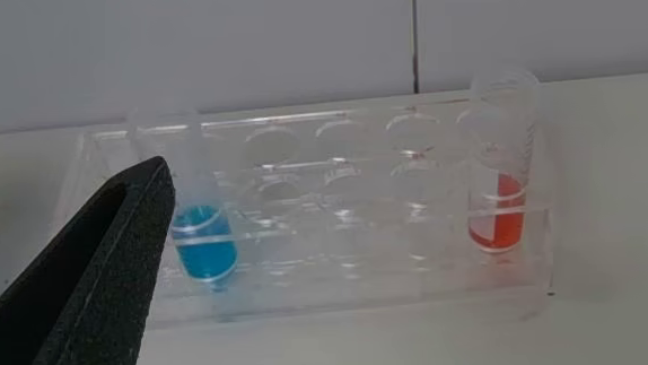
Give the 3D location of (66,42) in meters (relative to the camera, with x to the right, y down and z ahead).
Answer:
(-0.163, -0.089, 0.486)

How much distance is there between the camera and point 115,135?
1.690 feet

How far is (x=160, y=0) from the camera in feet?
1.527

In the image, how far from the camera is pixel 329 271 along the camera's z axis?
42.6 centimetres

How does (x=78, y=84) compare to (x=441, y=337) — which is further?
(x=78, y=84)

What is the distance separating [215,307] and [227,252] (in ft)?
0.237

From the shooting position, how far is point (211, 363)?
0.408 meters

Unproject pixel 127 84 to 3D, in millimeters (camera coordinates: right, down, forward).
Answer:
(-131, -66, 511)

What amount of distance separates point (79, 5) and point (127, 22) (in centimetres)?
2.9

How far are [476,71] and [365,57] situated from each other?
81 millimetres

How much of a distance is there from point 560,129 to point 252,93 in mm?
215

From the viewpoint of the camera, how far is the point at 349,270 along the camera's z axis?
1.389 feet

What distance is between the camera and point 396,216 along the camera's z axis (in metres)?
0.432

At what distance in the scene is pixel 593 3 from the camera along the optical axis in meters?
0.472

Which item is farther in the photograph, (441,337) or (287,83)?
(287,83)

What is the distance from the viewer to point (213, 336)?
420mm

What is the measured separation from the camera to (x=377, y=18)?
477 millimetres

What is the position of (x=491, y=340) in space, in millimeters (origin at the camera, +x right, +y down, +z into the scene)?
(94, 88, 395)

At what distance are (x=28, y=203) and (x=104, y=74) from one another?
0.098m

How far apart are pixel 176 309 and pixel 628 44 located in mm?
350
